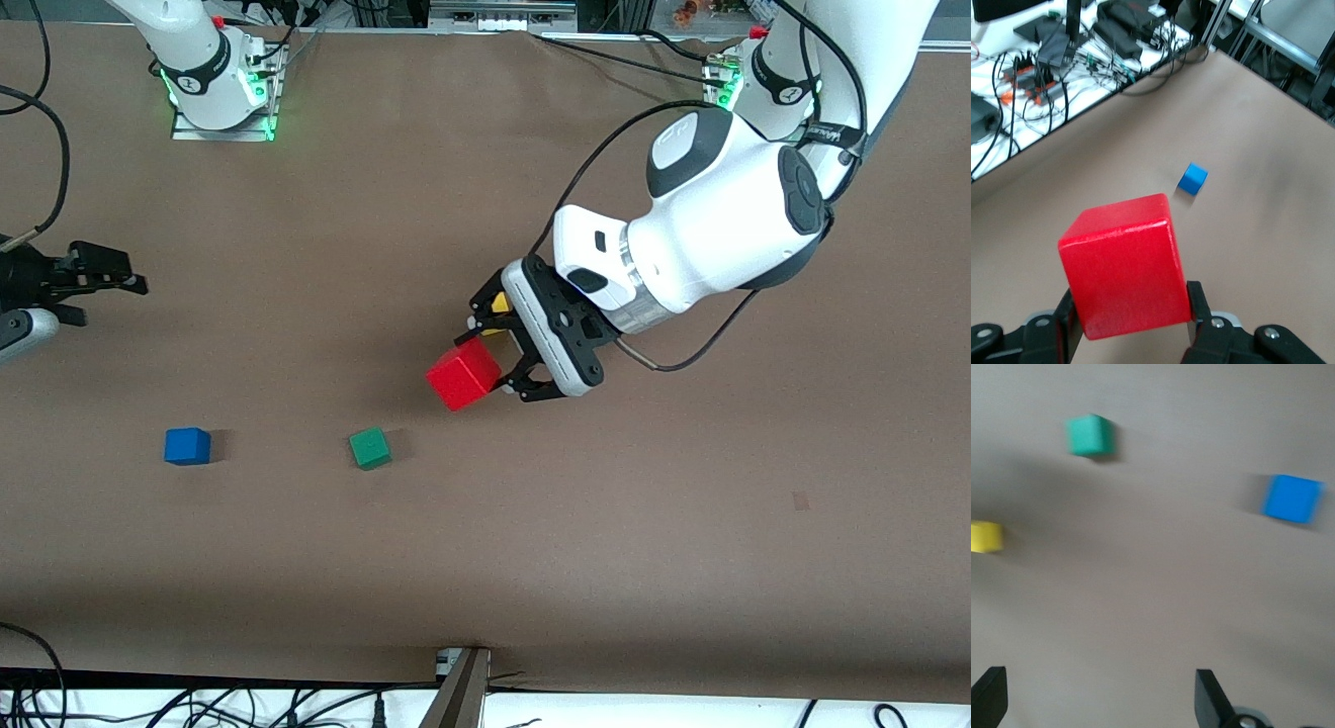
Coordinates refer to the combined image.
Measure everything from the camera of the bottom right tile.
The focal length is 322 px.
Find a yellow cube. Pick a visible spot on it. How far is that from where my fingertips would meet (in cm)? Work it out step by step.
Where the fingertips would meet: at (1104, 676), depth ~ 16.4 cm
Yellow cube: at (978, 535), depth ~ 58.2 cm
Forward = object depth - fingertip depth = 58.2 - 16.4 = 41.8 cm
Right of the fingertips ~ -25.7 cm
Down from the fingertips ~ -10.5 cm
Distance = sqrt(forward**2 + right**2 + down**2) = sqrt(41.8**2 + (-25.7)**2 + (-10.5)**2) = 50.2 cm
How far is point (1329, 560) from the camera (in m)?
0.414
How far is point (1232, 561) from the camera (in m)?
0.462
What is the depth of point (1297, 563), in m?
0.429
